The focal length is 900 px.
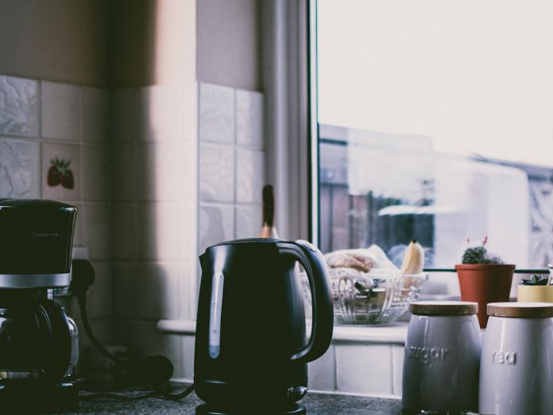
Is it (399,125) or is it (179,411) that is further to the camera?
(399,125)

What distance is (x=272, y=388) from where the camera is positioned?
137 centimetres

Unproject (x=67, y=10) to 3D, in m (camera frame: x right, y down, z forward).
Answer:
(-0.44, -0.42, 1.93)

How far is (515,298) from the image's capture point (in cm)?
178

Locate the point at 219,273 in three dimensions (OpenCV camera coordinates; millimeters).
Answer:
(-88, 102, 1406)

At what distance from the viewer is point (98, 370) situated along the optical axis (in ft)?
6.06

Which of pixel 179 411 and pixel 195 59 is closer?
pixel 179 411

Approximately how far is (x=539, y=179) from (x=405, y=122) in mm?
316

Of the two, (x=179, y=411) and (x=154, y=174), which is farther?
(x=154, y=174)

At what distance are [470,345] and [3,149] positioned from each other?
0.98m

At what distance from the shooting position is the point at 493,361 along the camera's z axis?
1.33 metres

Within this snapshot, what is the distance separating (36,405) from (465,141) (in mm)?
1001

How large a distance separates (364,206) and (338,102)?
0.24 m

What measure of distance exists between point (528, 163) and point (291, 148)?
0.53m

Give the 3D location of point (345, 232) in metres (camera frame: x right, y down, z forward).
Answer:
(0.15, 0.06, 2.00)

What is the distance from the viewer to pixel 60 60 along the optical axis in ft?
6.25

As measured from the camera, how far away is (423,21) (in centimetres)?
193

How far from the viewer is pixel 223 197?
1.93m

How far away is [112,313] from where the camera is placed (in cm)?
198

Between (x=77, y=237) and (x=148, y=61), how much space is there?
0.41 meters

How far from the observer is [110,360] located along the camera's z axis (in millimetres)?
1893
